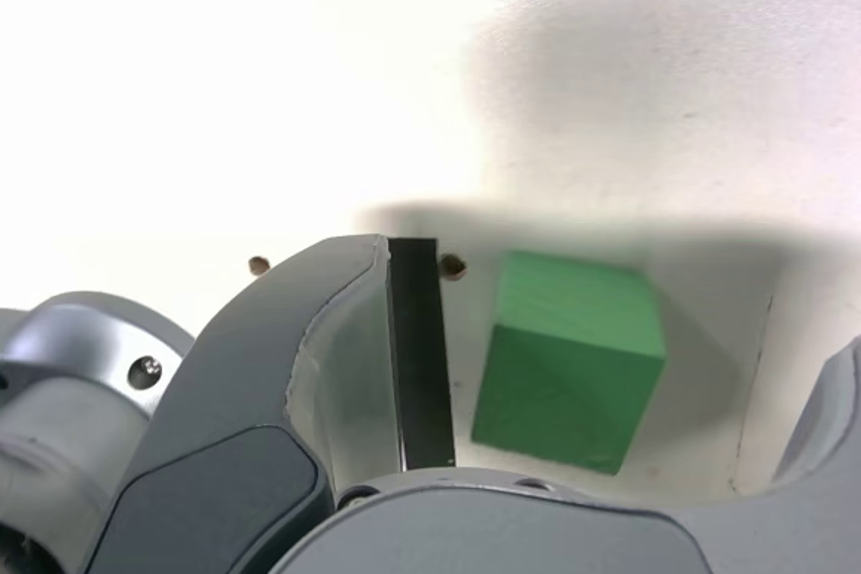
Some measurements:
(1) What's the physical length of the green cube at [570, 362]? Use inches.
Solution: 2 in
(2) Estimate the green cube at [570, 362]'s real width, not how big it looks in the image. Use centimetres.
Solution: 4 cm
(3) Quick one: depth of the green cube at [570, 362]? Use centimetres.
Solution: 14 cm
